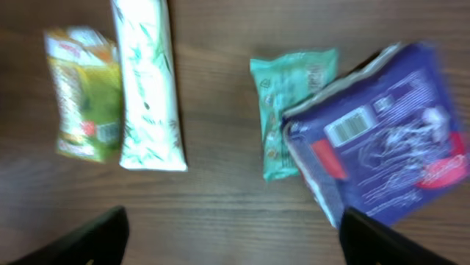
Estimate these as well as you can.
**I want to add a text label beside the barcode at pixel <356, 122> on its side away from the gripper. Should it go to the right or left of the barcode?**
right

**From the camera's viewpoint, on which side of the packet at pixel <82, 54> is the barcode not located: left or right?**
left

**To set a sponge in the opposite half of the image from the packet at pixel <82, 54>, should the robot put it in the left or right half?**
right

